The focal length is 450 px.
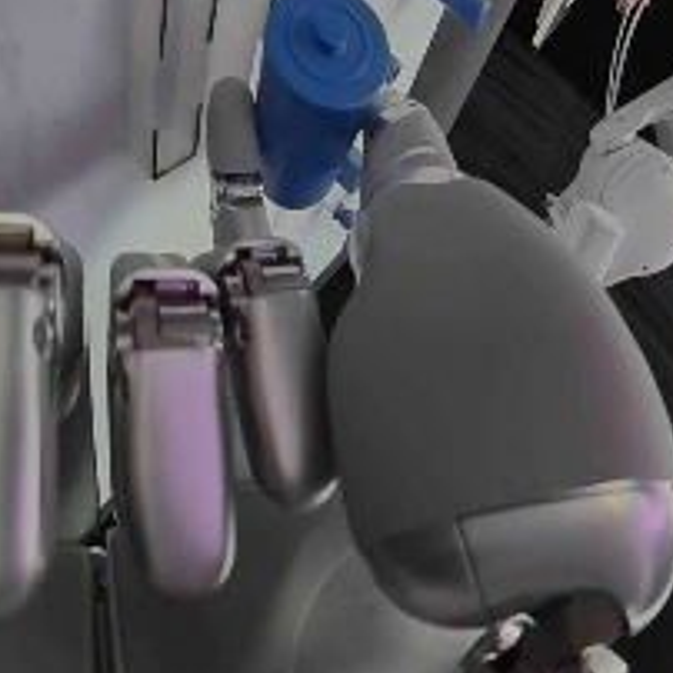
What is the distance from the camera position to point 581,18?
194.2 cm

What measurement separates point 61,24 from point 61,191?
0.043m

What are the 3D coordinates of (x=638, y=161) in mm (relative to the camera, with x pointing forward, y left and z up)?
(278, -227, 93)

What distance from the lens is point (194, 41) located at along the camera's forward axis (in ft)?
0.332

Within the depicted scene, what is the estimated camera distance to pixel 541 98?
6.224ft

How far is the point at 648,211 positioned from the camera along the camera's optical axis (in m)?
0.278

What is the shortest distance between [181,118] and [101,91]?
24mm

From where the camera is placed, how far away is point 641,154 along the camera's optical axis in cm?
27.7

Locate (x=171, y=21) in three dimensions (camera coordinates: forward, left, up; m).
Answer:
(0.091, 0.040, 0.059)

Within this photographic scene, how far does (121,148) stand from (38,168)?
2.9 cm

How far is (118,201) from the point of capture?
13.4 cm

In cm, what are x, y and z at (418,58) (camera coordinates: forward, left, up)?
(30.9, -6.4, 16.8)

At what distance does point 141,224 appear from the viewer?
6.04 inches

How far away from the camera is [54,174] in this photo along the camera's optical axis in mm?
104

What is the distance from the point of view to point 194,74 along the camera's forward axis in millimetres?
110
